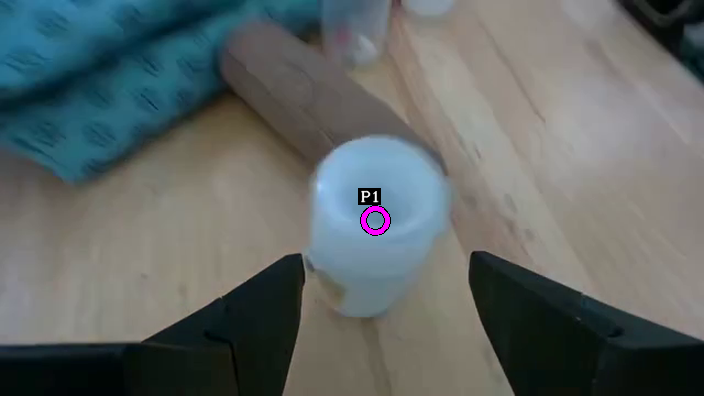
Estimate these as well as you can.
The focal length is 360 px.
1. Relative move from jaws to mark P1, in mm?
left 5 millimetres, up 22 millimetres, back 17 millimetres
